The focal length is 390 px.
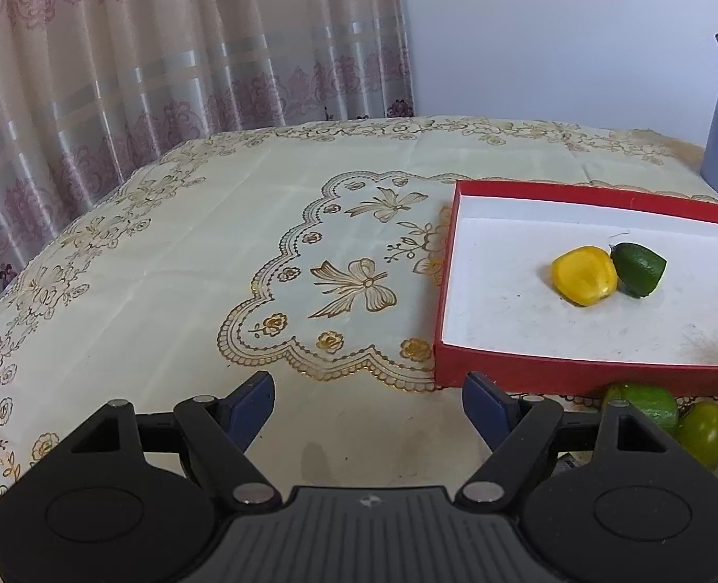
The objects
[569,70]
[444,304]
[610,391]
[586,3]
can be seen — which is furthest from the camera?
[569,70]

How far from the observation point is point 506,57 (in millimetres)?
993

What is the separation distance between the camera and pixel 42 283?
0.353 metres

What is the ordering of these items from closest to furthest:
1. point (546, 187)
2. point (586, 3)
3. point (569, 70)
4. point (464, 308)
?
point (464, 308)
point (546, 187)
point (586, 3)
point (569, 70)

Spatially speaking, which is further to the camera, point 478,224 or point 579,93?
point 579,93

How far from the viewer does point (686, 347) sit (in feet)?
0.614

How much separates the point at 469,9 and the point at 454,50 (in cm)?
15.9

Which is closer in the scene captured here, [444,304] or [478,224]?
[444,304]

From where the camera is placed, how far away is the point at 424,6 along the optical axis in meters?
1.014

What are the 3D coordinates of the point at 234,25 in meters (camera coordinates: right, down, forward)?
(-0.313, -0.652, 0.767)

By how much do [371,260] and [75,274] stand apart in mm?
336

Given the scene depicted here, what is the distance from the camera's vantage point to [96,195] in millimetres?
678

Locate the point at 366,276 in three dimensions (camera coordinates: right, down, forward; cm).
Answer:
(0.5, -1.1, 28.8)

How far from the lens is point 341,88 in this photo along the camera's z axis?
109.9cm

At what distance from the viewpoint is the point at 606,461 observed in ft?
0.204

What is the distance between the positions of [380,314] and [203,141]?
1.907ft

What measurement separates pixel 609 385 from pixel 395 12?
1.324 meters

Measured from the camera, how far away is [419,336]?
0.234m

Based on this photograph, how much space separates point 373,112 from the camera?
1225 mm

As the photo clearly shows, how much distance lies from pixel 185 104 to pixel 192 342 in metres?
0.739

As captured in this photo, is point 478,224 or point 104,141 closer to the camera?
point 478,224

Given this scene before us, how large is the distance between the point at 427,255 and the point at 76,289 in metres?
0.351

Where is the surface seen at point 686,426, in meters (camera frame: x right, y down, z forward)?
(0.156, 0.066, 0.130)
